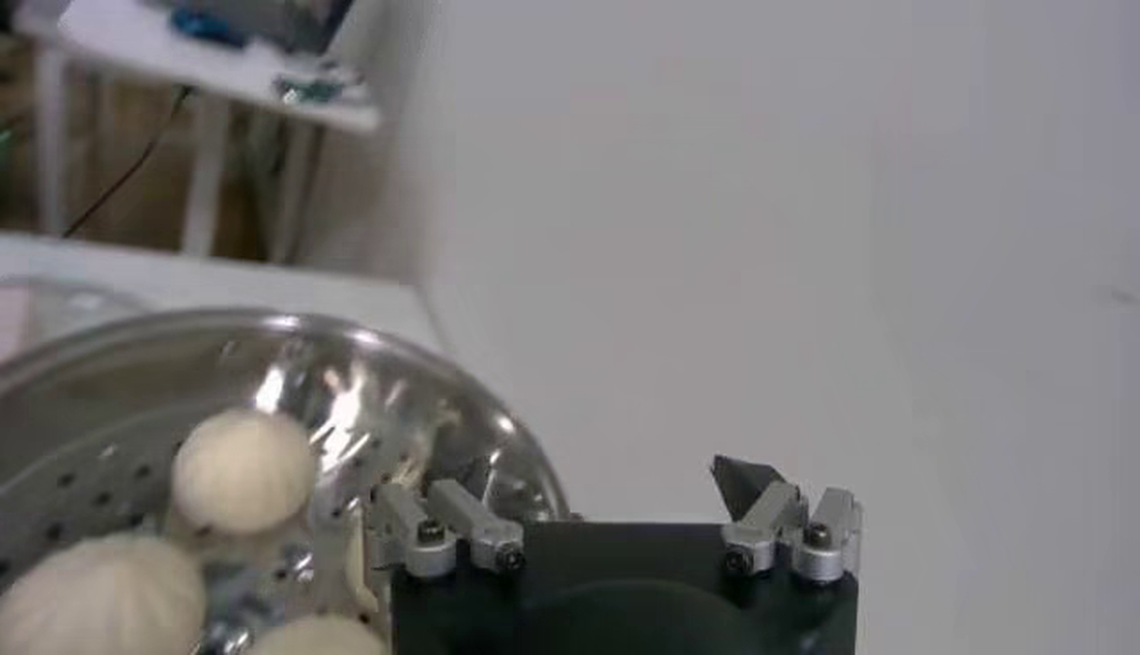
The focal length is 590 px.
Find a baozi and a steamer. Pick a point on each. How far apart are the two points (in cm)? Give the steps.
Baozi: at (241, 472), depth ≈ 32.0 cm
Steamer: at (105, 358), depth ≈ 31.8 cm
Gap in the image plane ≈ 9.7 cm
Depth gap = 32.0 − 31.8 = 0.2 cm
Total distance = √(gap in the image plane² + depth gap²) = √(9.7² + 0.2²) = 9.7 cm
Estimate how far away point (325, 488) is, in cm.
37.6
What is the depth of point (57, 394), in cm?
30.6
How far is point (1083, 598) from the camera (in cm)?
27.5
